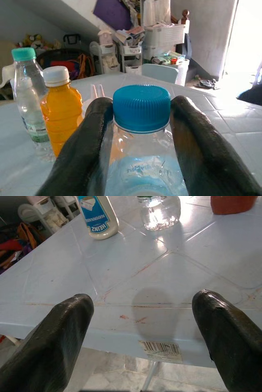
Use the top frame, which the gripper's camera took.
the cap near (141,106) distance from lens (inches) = 3.3
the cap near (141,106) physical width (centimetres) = 3.1
